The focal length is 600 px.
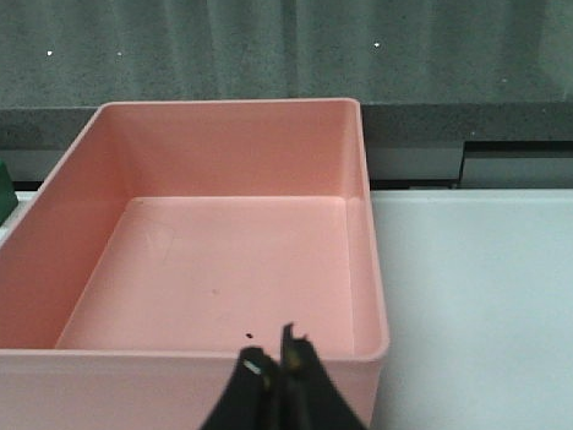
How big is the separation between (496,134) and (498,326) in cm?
19.9

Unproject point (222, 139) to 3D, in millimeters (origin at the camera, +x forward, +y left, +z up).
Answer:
(565, 60, 71)

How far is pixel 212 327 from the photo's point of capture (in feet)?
1.472

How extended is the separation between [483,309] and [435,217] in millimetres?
125

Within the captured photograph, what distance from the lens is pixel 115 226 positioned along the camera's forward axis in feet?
1.841

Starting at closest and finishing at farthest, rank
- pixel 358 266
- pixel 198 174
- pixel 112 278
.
pixel 358 266 < pixel 112 278 < pixel 198 174

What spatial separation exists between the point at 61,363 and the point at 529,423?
28.1cm

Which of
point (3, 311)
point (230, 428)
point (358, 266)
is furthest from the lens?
point (358, 266)

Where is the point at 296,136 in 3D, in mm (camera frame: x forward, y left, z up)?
(562, -10, 73)

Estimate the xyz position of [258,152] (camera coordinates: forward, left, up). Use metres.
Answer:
(0.572, 0.026, 0.059)

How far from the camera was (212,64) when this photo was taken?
655 millimetres

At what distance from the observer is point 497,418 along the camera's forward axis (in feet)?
1.256

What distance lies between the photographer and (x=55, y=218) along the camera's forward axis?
0.445 metres

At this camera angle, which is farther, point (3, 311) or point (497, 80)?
point (497, 80)

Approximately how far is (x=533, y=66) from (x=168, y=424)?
49.5 centimetres

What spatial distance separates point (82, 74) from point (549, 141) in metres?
0.477

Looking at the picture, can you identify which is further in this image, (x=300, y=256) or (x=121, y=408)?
(x=300, y=256)

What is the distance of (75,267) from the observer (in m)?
0.473

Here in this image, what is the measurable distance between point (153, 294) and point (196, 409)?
0.569 ft

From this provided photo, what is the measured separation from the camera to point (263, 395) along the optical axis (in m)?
0.092

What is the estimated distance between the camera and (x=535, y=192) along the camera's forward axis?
59.6 cm

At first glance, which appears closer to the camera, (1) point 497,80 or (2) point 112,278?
(2) point 112,278

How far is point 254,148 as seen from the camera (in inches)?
22.44
